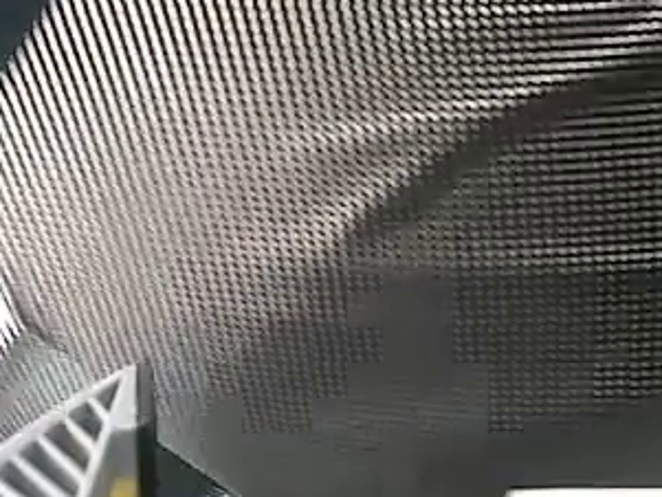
> Which is further into the scene, the spot at pixel column 390, row 264 or the spot at pixel column 111, row 495?
the spot at pixel column 390, row 264
> depth from camera for the spot at pixel column 513, row 115
Use centimeters.
around 35.7 cm
> Give me the direct distance from the spot at pixel column 71, row 243 to the spot at pixel column 513, row 115. Use centimeters.
around 17.8 cm
> Say which is more distant from the camera: the spot at pixel column 300, row 27 or the spot at pixel column 71, row 243.
the spot at pixel column 71, row 243
> At what distance from the camera does the spot at pixel column 328, row 27 appear? Use centimeters.
around 34.6 cm
> What distance is the spot at pixel column 168, row 42 from the camera at? Use centimeters.
around 34.1 cm
> What is the distance between the spot at pixel column 111, row 495 and the spot at pixel column 300, row 27, measured point to point? Use centimeters.
around 25.9 cm
